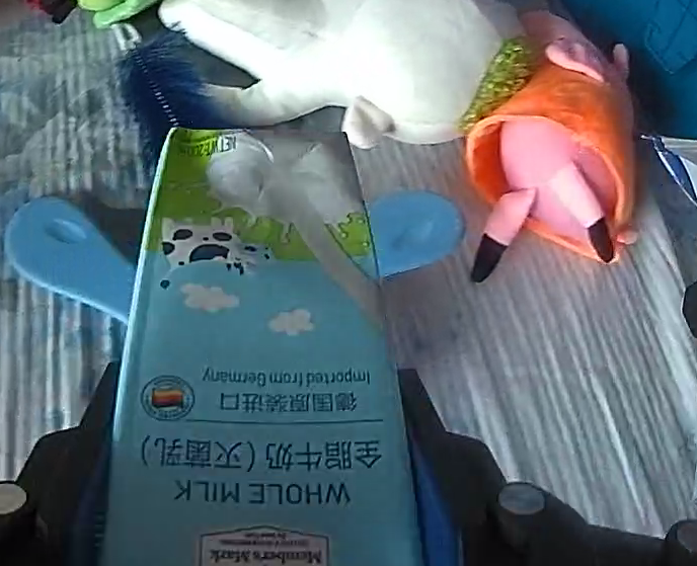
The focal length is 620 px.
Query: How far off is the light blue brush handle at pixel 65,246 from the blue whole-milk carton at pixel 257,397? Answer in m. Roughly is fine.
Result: 0.27
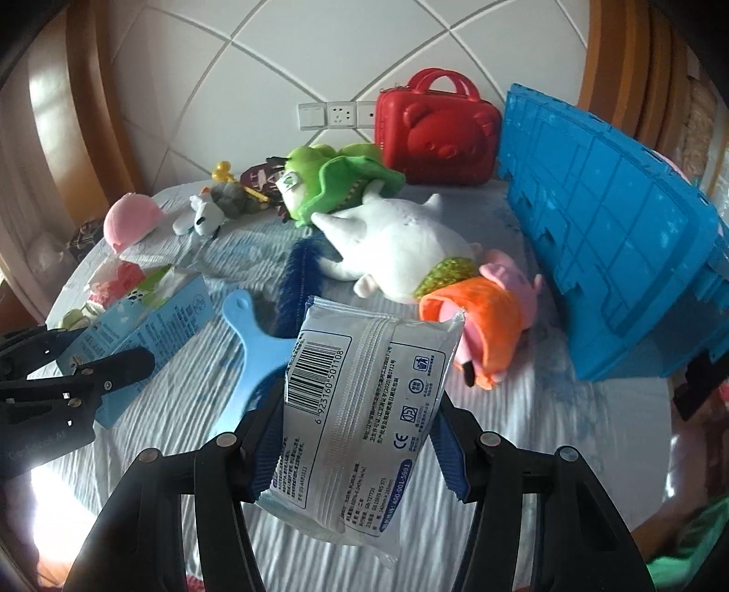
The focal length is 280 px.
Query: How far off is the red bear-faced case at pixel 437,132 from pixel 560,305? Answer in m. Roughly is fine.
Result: 0.43
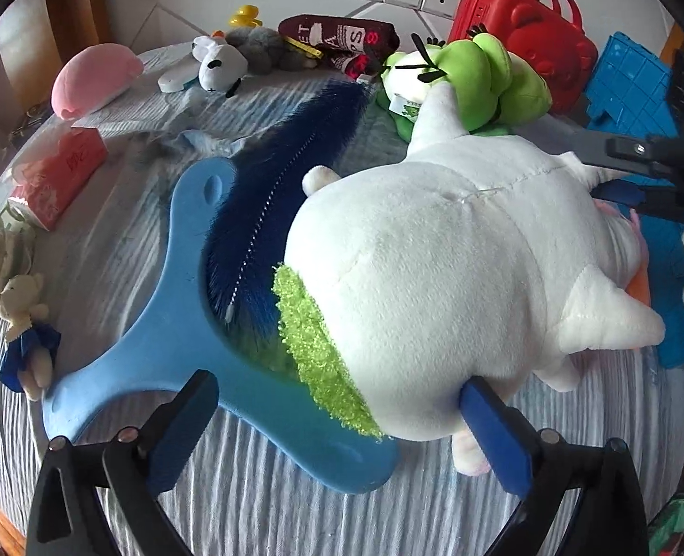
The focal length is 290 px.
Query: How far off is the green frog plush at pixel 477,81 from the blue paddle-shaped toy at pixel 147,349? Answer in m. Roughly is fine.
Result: 0.32
